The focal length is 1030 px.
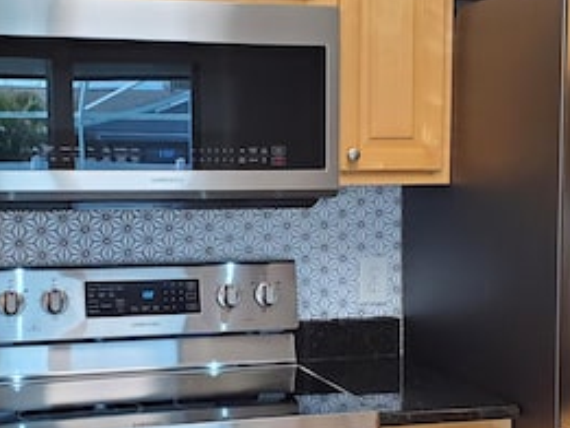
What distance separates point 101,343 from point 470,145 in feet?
3.15

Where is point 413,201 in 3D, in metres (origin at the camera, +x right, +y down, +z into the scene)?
(0.32, -0.03, 2.59)

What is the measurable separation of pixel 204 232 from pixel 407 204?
0.53 m

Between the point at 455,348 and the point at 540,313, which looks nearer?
the point at 540,313

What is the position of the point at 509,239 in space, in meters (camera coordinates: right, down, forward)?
(0.47, 0.05, 2.15)

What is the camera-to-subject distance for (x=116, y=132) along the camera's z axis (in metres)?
2.07

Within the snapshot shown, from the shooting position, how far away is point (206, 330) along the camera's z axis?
246 centimetres

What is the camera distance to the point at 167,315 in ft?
7.97

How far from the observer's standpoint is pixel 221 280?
247 centimetres

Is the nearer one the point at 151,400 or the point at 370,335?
the point at 151,400

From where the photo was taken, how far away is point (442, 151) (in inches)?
93.1

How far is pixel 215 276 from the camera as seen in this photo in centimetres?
247

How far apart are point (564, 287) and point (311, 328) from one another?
802 millimetres

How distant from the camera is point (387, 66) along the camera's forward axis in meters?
2.32

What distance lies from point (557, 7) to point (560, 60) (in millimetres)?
100

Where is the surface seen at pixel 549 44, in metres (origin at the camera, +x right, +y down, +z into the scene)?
(0.51, -0.32, 2.01)

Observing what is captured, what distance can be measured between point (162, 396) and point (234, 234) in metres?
0.46

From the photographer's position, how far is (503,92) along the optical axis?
2175 mm

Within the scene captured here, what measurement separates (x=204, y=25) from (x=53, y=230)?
2.11ft

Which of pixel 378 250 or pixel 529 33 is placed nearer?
pixel 529 33

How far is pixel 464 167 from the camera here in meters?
2.33
